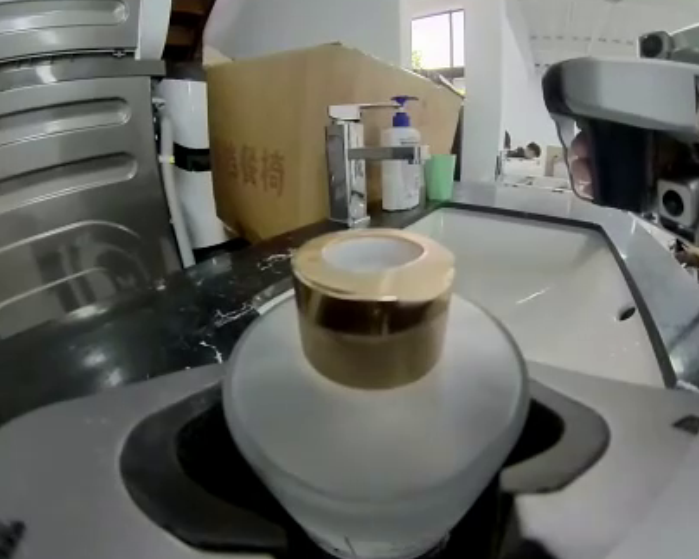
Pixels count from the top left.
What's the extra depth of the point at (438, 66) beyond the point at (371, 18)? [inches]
102.9 inches.
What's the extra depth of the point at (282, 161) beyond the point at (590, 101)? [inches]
15.4 inches.
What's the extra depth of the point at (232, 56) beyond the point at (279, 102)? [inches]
34.3 inches.
